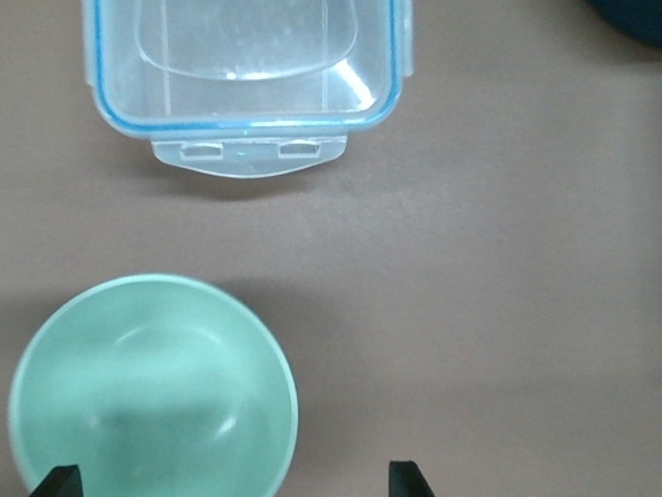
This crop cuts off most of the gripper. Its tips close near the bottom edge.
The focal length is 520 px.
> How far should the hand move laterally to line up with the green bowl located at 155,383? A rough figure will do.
Left 5cm
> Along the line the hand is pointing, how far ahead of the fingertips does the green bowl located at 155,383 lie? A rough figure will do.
12cm
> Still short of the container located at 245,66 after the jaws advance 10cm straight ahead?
Yes
